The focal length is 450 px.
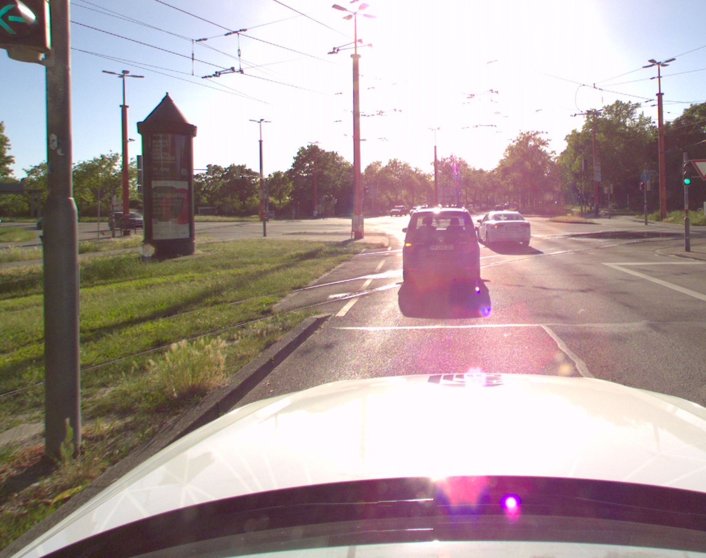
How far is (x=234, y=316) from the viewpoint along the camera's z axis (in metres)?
7.47

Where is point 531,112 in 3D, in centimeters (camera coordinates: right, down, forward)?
(904, -826, 2072)

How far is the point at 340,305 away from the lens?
7857 mm

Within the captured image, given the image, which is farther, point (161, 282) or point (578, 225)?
point (578, 225)

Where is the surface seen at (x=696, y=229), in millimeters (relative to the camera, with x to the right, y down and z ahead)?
(19648, -2452, 22153)

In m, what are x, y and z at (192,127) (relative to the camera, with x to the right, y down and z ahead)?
(-5.22, -5.09, 16.24)

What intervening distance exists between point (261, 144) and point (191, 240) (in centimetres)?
4511

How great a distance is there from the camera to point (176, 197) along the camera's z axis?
53.4 ft

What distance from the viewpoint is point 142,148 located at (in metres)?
16.0

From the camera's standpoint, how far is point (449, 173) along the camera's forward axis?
7380 cm

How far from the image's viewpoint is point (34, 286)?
11.2 meters

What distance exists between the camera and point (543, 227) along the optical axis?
1137 inches

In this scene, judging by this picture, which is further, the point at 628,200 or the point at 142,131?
the point at 628,200

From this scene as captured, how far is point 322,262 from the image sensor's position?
1379 cm

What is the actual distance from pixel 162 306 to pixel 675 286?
937cm

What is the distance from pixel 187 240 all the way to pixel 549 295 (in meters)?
12.8

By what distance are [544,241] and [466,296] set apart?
543 inches

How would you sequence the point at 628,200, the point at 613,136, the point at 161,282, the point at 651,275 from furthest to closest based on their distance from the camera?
the point at 628,200 > the point at 613,136 > the point at 161,282 > the point at 651,275

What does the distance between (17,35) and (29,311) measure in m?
6.43

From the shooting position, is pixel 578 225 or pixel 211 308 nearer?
pixel 211 308

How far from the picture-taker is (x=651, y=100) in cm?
1765

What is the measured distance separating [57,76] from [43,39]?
262 millimetres

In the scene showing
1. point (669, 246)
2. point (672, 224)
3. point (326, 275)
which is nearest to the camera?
point (326, 275)
